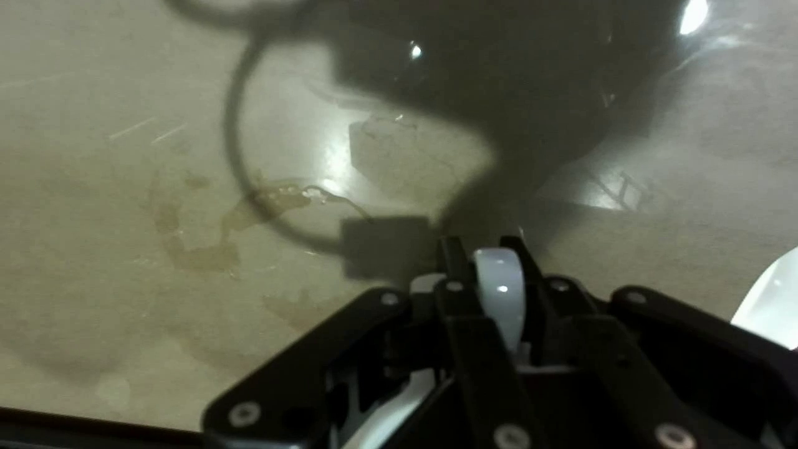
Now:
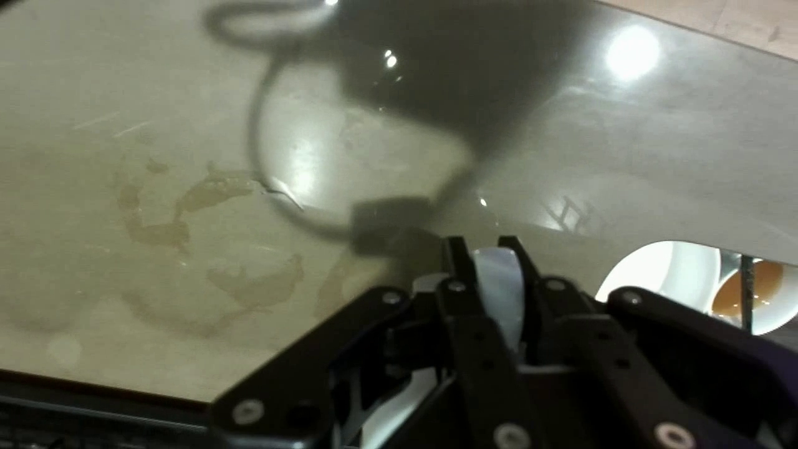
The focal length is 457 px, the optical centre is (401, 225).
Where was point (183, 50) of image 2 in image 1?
[216, 33]
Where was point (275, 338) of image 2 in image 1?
hidden
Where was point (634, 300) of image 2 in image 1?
on the gripper
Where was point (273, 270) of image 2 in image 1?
[339, 293]
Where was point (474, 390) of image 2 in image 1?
on the gripper
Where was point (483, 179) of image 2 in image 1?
[597, 165]
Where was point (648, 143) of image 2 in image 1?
out of view
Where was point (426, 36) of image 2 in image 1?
out of view
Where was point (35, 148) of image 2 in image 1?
[56, 169]
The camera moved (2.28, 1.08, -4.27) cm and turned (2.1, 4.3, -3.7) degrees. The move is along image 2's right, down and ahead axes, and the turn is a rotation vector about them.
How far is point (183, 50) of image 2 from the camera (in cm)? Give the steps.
In image 1: (216, 33)
Lens distortion: small
Corrected for the turn = (216, 33) rotated by (-2.1, -4.3, 3.7) degrees = (191, 34)
Shift in y = 34 - 50 = -16 px
Pixels from centre = 34 - 225 = -191 px
Depth = (focal length * move down - pixels from centre * move ahead) / shift = (457 * 1.08 - (-191) * (-4.27)) / (-16) = (493.56 - 815.57) / (-16) = -322.01 / (-16) = 20.1 cm
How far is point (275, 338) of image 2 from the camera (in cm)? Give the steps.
In image 1: hidden, so can't triangulate
Depth ≈ 25.7 cm
